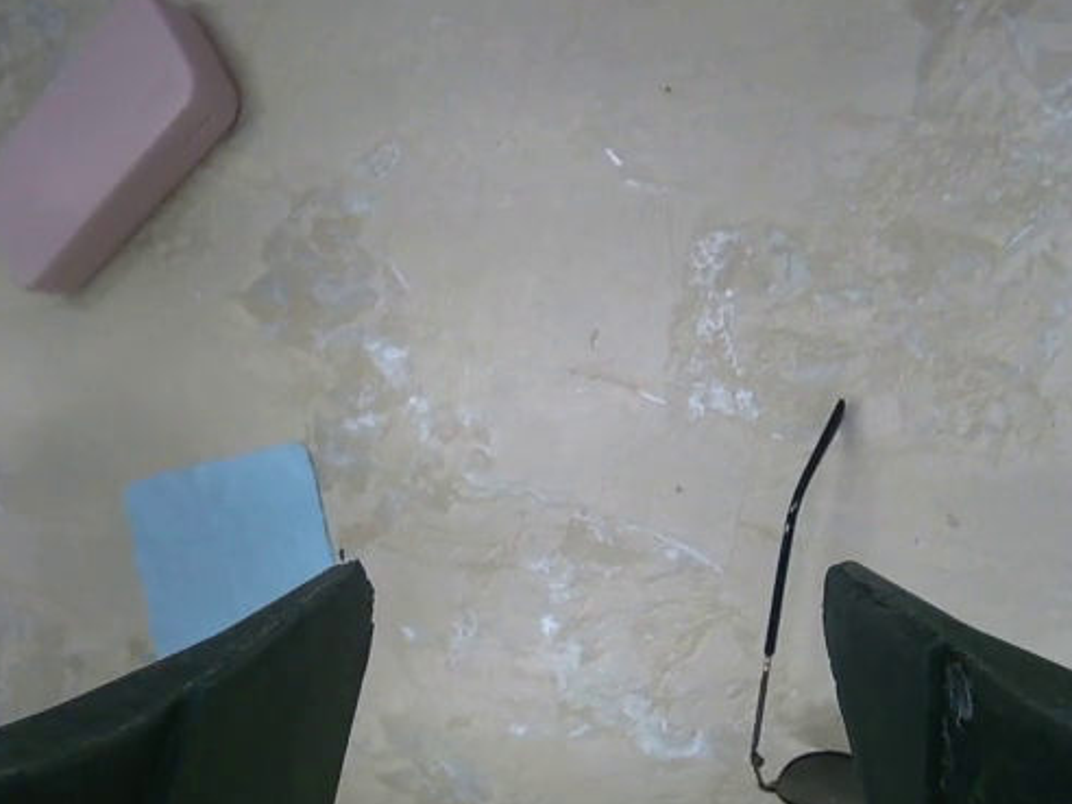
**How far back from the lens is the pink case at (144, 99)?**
Its depth is about 39.8 centimeters.

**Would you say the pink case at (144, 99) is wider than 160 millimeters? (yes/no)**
no

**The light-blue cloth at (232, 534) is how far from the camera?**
44.6 centimeters, roughly.

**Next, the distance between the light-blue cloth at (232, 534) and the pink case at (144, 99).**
The distance is about 21.4 centimeters.

